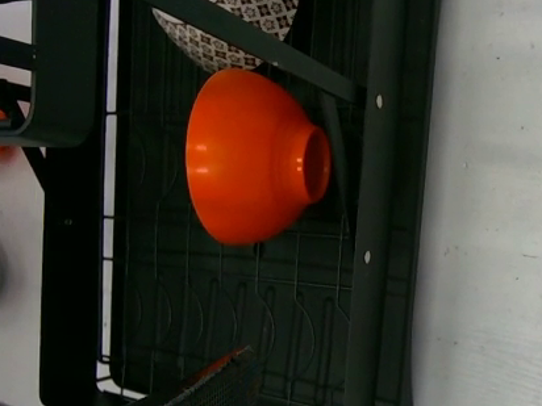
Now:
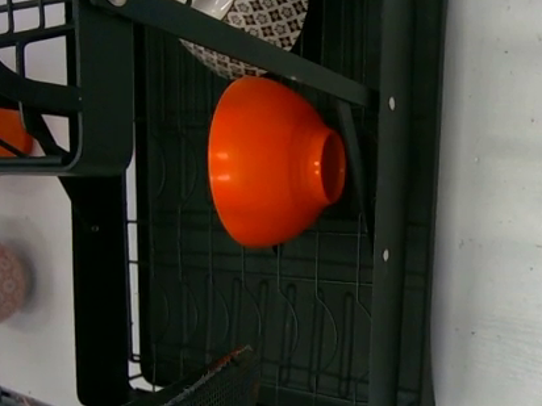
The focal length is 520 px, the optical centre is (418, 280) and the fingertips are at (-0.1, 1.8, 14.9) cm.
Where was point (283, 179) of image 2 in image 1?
[264, 174]
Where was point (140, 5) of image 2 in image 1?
out of view
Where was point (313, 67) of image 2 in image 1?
[301, 58]
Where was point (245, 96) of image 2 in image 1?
[228, 88]
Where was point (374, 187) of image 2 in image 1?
[357, 186]
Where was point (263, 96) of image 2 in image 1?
[247, 89]
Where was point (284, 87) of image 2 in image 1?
[270, 82]
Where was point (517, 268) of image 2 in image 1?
[503, 278]
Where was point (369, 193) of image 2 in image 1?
[352, 194]
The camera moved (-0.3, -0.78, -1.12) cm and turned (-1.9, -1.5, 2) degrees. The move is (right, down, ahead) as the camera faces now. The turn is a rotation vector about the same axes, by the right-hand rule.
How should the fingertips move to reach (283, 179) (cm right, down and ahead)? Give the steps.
Same point in image 1: (264, 174)
Lens distortion: small
Without the rotation = (264, 174) rotated by (1.9, 1.5, -2) degrees = (274, 162)
Shift in y = 162 - 179 = -17 px
Pixels from centre = 162 - 280 = -118 px
Depth = (focal length * move down - pixels from centre * move ahead) / shift = (520 * (-0.78) - (-118) * (-1.12)) / (-17) = (-405.6 - 132.16) / (-17) = -537.76 / (-17) = 31.6 cm
Right of the camera = (x - centre x) * depth / focal length = (283 - 418) * 31.6 / 520 = -8.2 cm
Down from the camera = (y - centre y) * depth / focal length = (179 - 280) * 31.6 / 520 = -6.1 cm
From the fingertips = (right, down, depth) - fingertips = (-8.2, -6.1, 31.6) - (-0.1, 1.8, 14.9) = (-8.1, -7.9, 16.7) cm
Is that point where the fingertips would close? no
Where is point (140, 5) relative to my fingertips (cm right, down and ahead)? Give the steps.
Same point in image 1: out of view, so can't triangulate
Depth by eye ≈ 16.0 cm
Right of the camera ≈ -8.7 cm
Down from the camera ≈ -8.6 cm
From the fingertips = (right, down, depth) - fingertips = (-8.7, -8.6, 16.0) - (-0.1, 1.8, 14.9) = (-8.6, -10.4, 1.1) cm
Is that point where the fingertips would close? no
